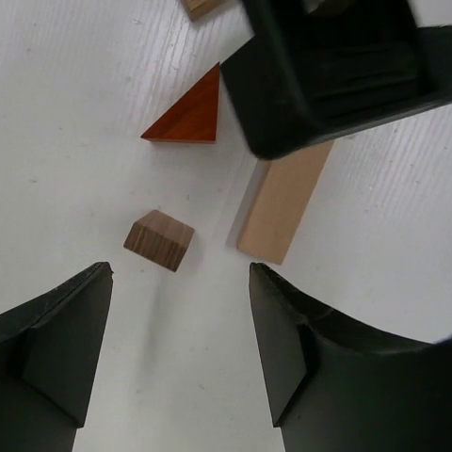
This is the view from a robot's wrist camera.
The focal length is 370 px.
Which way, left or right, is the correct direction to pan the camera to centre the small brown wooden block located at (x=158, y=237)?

left

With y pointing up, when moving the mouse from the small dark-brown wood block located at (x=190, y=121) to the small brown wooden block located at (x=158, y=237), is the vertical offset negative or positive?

negative

